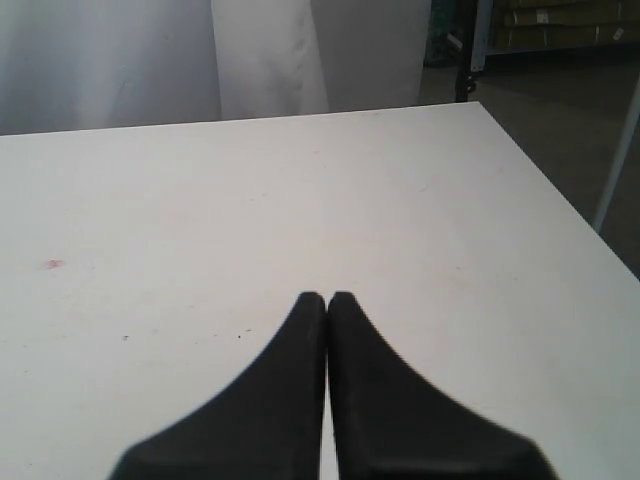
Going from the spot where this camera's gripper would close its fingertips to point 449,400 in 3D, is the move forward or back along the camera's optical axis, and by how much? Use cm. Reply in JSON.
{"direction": "back", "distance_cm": 4.9}

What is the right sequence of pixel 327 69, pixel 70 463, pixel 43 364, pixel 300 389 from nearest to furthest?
pixel 300 389
pixel 70 463
pixel 43 364
pixel 327 69

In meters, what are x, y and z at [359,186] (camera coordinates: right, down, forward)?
(0.043, -0.035, 0.521)

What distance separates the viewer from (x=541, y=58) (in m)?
3.27

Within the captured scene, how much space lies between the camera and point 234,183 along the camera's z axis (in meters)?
0.54

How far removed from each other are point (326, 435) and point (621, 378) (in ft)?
0.62

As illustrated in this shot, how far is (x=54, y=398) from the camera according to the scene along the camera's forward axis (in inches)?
12.47

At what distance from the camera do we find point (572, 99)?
8.798ft

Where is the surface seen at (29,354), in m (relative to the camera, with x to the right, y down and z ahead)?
(-0.203, 0.095, 0.349)

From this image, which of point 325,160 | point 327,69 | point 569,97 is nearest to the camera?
point 325,160

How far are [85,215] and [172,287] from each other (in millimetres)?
160

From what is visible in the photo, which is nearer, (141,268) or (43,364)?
(43,364)

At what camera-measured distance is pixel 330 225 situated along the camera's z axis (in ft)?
1.52

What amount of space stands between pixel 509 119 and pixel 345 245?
2336 millimetres

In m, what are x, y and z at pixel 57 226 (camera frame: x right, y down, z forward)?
(-0.253, 0.007, 0.481)

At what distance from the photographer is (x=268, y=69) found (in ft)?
2.55

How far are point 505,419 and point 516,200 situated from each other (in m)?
0.25

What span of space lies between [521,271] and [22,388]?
1.213ft

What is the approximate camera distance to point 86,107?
800mm

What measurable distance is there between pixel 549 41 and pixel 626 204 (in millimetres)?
1610

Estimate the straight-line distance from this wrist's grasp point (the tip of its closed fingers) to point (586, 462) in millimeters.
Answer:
227

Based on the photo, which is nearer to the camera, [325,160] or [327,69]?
[325,160]

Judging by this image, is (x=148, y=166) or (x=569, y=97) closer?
(x=148, y=166)

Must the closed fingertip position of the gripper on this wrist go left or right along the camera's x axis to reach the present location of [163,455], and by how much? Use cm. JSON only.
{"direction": "left", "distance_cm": 1.8}

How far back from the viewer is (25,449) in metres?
0.29

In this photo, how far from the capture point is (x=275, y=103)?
0.81m

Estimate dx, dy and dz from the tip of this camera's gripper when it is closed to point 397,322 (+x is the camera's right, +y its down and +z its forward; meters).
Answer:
(0.055, 0.041, 0.238)
